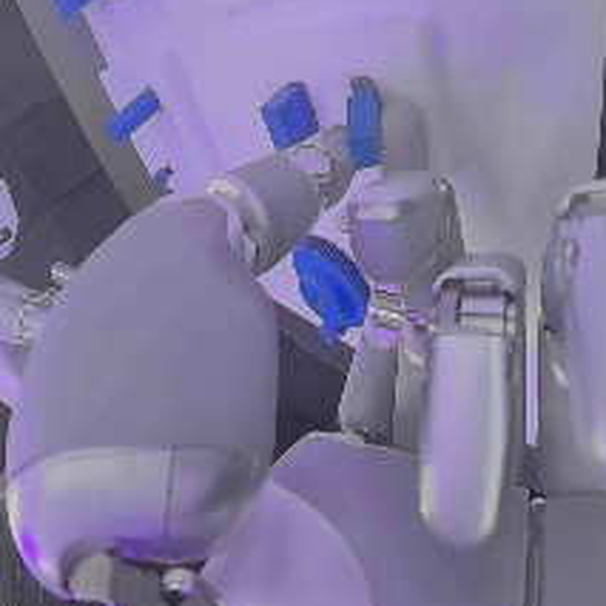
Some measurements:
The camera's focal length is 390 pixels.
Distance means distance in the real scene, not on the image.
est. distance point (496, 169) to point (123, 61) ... 29.4cm
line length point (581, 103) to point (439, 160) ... 5.3cm
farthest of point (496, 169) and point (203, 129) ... point (203, 129)
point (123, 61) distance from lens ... 27.3cm
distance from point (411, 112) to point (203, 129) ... 16.8cm
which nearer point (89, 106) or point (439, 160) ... point (439, 160)
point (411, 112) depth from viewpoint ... 11.5cm
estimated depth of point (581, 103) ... 8.2cm
